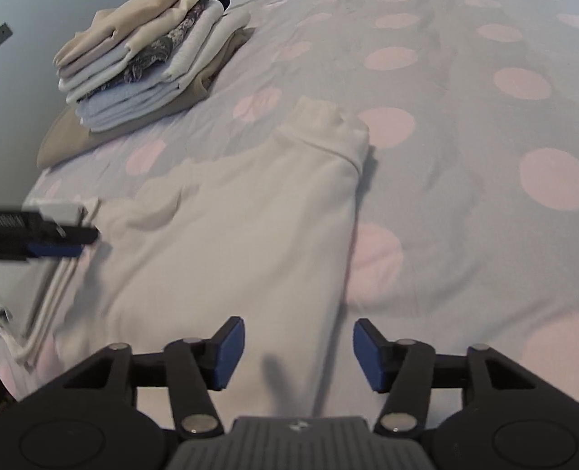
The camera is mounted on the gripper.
the spot at 458,49 range from camera = 362 mm
the spot at 568,233 range from camera = 188 mm
the spot at 48,122 range from camera = 1346 mm
the spot at 235,83 range from camera = 493 mm
the spot at 429,243 range from camera = 230 mm
the spot at 501,318 range from camera = 182 mm
camera range to the spot at 74,236 = 246 mm
distance between the spot at 501,318 and the spot at 48,122 = 1907 mm
